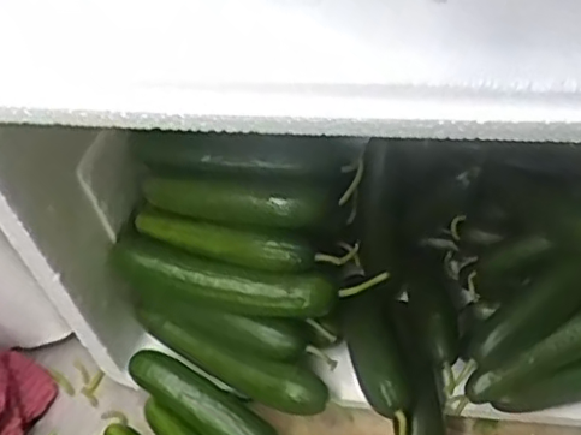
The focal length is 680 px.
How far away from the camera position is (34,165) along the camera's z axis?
16.00 inches

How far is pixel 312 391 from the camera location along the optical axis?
468mm

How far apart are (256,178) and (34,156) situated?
0.443 feet

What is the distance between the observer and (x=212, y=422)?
19.15 inches

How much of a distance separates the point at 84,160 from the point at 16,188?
0.065 meters

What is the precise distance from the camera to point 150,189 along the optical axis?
1.591ft

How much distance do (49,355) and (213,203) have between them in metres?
0.218

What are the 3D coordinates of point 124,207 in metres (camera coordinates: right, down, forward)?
(-0.116, -0.008, 0.511)

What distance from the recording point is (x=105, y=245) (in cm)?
50.1

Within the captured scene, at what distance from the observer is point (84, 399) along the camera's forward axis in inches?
22.16

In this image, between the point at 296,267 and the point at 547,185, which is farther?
the point at 296,267

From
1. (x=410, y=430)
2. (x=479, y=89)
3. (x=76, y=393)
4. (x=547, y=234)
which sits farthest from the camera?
(x=76, y=393)

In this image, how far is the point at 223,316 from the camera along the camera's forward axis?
49.0 cm

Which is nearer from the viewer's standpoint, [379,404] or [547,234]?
[547,234]

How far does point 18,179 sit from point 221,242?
13.3 cm

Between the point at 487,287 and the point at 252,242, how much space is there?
16.9 centimetres

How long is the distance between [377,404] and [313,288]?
0.279 feet

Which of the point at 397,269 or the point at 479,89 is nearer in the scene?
the point at 479,89

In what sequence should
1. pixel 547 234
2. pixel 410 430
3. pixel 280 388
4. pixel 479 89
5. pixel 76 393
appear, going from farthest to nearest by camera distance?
1. pixel 76 393
2. pixel 280 388
3. pixel 410 430
4. pixel 547 234
5. pixel 479 89

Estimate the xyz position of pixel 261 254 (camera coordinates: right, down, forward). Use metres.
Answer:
(-0.018, 0.024, 0.469)

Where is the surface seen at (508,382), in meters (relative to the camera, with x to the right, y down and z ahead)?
(0.140, 0.107, 0.429)

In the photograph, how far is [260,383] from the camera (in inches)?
18.99

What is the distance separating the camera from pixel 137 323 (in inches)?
21.19
